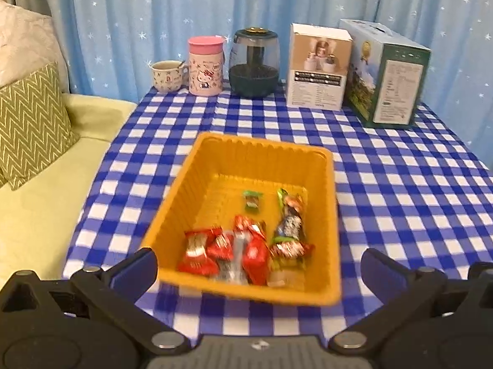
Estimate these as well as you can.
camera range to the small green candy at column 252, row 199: 46cm.
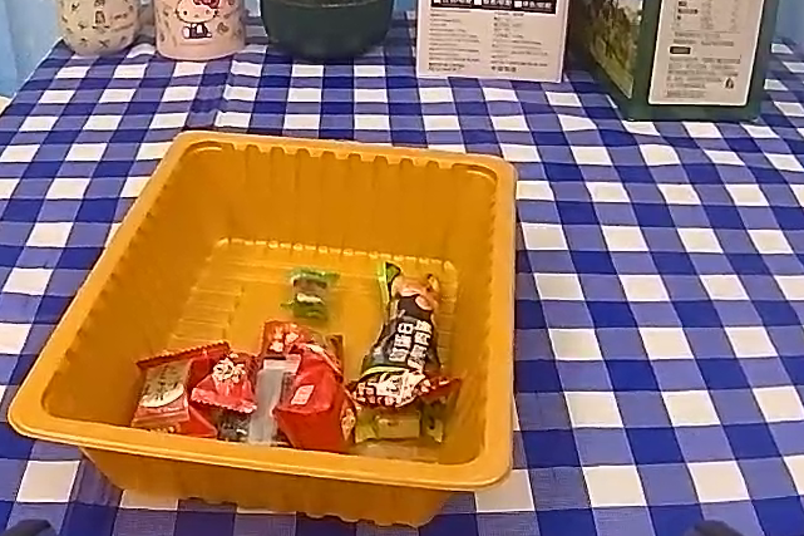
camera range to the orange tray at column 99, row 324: 45cm.
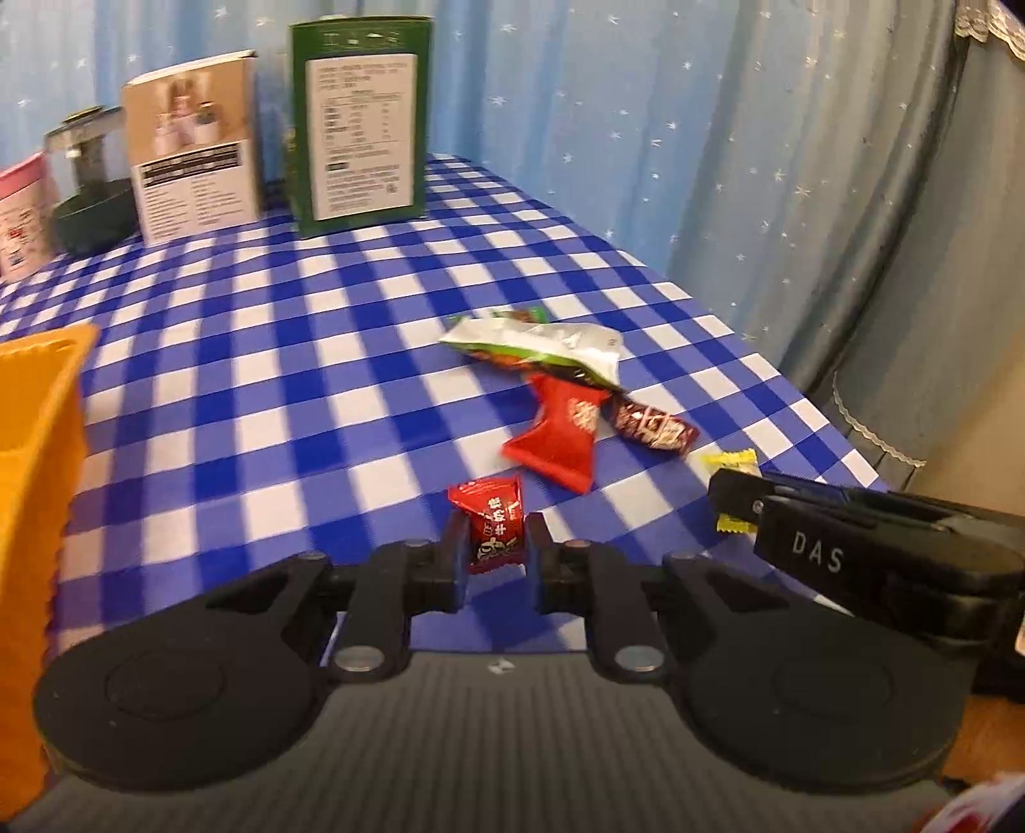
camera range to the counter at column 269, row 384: 26cm.
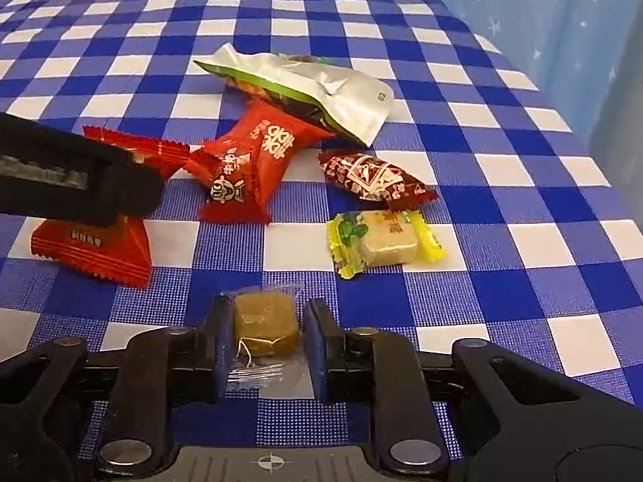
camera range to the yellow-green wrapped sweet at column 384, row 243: 19cm.
